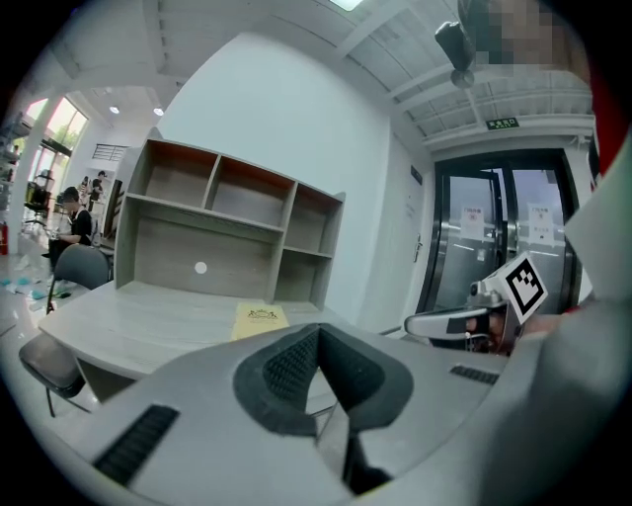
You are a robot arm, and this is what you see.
- book pixel: <260, 318>
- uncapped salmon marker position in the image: Uncapped salmon marker not found.
- the spot at pixel <301, 200> z-depth (mm): 682
